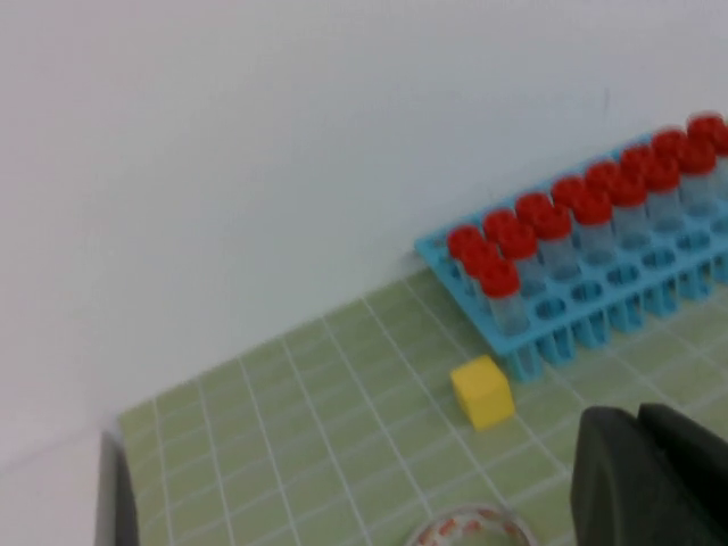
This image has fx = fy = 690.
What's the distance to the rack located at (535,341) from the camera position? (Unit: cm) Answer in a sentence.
By my estimate, the rack located at (535,341) is 56 centimetres from the camera.
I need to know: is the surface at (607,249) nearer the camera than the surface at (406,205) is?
yes
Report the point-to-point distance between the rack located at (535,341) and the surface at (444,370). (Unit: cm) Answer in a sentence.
The estimated distance from the surface at (444,370) to the rack located at (535,341) is 9 centimetres.
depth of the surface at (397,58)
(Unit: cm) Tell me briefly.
The surface at (397,58) is at a depth of 63 centimetres.
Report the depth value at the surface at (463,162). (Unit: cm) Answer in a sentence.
The distance between the lens and the surface at (463,162) is 70 centimetres.
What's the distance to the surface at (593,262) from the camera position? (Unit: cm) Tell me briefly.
The depth of the surface at (593,262) is 58 centimetres.
